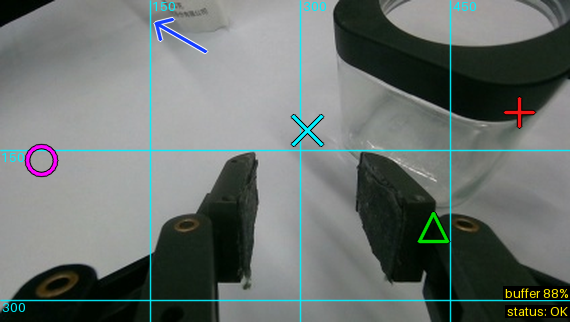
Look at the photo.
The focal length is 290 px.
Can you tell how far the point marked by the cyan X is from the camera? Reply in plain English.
Roughly 18.1 cm.
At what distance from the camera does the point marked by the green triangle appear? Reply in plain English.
7.0 cm.
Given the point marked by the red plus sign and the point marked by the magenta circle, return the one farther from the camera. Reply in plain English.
the point marked by the magenta circle
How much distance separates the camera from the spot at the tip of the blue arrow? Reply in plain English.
It's 29.6 cm away.
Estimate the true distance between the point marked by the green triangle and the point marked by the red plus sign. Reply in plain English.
Estimated: 4.1 cm.
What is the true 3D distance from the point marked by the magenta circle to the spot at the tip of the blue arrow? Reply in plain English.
Close to 16.9 cm.
